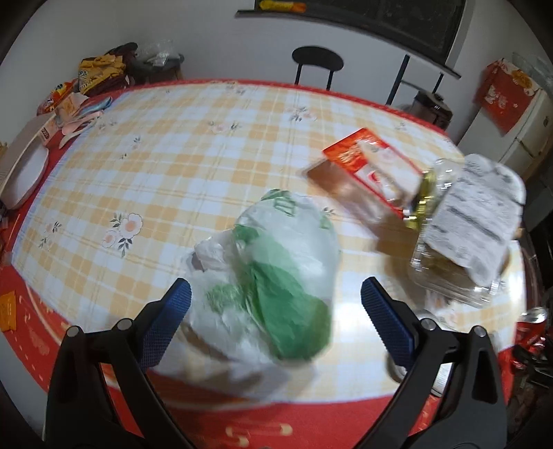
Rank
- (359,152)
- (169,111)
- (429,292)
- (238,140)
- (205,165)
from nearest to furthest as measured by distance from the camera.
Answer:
(429,292) → (359,152) → (205,165) → (238,140) → (169,111)

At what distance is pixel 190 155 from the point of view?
30.9cm

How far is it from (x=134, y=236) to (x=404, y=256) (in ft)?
1.162

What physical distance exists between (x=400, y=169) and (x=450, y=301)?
0.719 feet

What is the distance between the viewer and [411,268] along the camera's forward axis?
19.0cm

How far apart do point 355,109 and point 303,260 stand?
1.522 feet

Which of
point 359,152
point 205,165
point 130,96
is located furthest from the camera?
point 130,96

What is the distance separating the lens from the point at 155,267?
21.2 cm

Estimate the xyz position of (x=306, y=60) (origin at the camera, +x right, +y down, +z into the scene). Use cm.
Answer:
(13.8, -76.2, 79.1)

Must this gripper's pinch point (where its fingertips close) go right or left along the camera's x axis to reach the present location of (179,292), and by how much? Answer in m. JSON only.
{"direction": "left", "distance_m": 0.048}

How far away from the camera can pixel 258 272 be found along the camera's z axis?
0.140 metres

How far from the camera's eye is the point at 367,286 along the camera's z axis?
0.327ft

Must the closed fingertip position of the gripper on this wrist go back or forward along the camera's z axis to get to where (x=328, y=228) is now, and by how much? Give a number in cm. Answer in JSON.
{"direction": "forward", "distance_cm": 4.9}

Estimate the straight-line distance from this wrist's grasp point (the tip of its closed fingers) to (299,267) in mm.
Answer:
19

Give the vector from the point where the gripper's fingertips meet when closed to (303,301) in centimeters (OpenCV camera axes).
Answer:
(1.8, 1.7, 0.0)

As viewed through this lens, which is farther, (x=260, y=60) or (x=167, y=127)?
(x=260, y=60)

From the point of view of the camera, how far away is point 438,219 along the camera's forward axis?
0.624ft

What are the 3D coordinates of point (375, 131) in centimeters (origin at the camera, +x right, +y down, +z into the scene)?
(21.6, -19.7, 40.0)

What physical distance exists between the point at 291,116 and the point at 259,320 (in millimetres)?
381

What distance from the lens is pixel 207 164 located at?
11.82 inches

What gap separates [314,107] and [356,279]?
378 millimetres

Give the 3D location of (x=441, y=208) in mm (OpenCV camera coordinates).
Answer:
(192, -15, 194)

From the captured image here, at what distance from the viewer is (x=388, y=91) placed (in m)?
1.131

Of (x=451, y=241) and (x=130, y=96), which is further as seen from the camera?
(x=130, y=96)

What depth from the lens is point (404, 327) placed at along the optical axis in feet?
0.208

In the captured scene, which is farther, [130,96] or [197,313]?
[130,96]

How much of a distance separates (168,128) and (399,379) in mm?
538
